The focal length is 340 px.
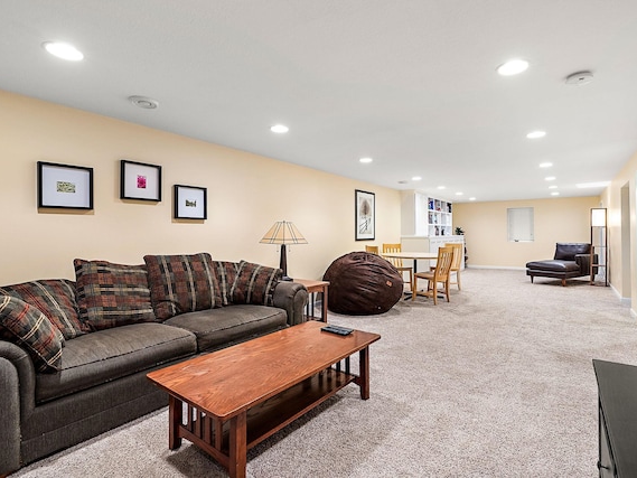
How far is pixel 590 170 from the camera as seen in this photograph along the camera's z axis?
17.8 ft

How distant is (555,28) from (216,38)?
1758 millimetres

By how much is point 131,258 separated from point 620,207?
6981 mm

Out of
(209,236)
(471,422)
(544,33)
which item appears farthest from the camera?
(209,236)

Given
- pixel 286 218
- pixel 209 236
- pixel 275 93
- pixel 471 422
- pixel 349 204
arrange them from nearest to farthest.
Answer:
pixel 471 422
pixel 275 93
pixel 209 236
pixel 286 218
pixel 349 204

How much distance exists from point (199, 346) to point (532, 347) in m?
3.12

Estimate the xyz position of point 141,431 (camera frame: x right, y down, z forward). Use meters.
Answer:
(-1.03, 1.12, 2.06)

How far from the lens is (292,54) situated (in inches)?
79.5

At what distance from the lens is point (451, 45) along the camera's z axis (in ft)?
6.13

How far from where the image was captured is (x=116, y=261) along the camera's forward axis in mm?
3177

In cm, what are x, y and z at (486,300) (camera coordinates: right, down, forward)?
(287, 105, 576)

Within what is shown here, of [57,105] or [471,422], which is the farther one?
[57,105]

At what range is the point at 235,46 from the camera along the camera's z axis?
6.42ft

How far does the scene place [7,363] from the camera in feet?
5.48

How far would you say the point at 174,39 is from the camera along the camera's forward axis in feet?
6.23

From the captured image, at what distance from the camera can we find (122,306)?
267cm

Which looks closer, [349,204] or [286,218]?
[286,218]

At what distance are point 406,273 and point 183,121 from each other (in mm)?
5989

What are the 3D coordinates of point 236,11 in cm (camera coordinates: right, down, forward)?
(-38, -108, 165)

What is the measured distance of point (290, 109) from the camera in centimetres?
291

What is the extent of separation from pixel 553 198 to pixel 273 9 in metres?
10.8

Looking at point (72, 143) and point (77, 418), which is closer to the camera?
point (77, 418)

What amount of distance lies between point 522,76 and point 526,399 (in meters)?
2.18
